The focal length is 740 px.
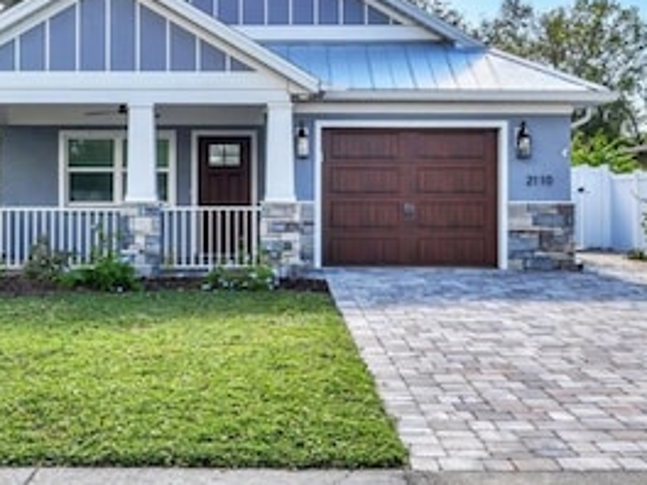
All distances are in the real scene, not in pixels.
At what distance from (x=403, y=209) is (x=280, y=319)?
5.05 metres

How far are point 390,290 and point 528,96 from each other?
4.16m

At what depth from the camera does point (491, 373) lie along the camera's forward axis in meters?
5.84

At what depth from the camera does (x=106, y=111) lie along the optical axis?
12049 millimetres

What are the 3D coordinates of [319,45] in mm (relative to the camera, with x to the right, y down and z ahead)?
(-91, -3696, 13707)

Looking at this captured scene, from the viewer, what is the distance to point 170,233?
442 inches

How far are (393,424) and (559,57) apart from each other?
29829 mm

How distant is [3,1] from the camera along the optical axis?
927 inches

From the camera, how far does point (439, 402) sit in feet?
16.6

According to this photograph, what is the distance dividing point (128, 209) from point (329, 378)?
6.12 meters

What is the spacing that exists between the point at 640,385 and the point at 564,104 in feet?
24.1

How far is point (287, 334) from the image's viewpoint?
700cm

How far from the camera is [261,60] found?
10434 mm

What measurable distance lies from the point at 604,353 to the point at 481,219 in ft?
19.6

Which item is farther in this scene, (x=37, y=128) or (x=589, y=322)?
(x=37, y=128)

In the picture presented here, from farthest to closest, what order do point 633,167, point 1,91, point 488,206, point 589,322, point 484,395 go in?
point 633,167
point 488,206
point 1,91
point 589,322
point 484,395

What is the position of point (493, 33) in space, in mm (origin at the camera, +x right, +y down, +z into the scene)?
(7205, -9011, 31949)

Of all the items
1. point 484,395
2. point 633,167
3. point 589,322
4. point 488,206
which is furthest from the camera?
point 633,167

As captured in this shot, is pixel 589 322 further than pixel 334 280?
No

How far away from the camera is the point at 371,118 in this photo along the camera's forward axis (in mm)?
11900

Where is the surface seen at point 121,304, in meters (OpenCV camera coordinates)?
(-2.37, 0.72, 8.59)

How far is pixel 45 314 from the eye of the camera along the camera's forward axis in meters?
7.85

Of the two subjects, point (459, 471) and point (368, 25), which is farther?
point (368, 25)
